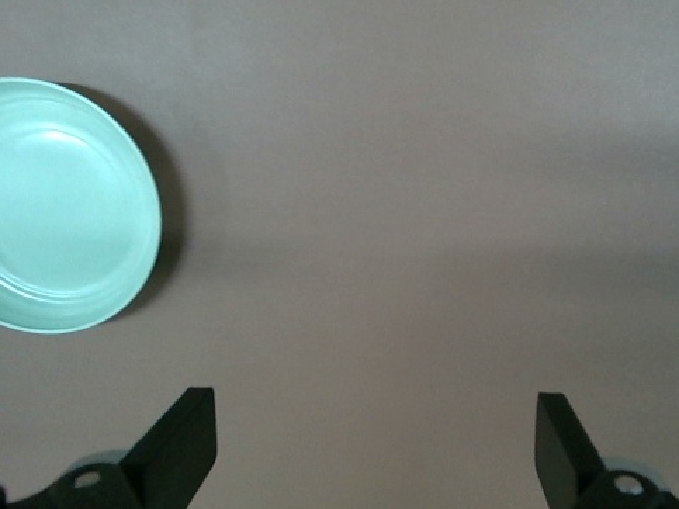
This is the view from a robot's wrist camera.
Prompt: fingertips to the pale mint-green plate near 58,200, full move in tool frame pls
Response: Left: 27.1 cm, up: 5.2 cm, forward: 27.1 cm.

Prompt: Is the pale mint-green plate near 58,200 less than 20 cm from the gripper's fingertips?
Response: No.

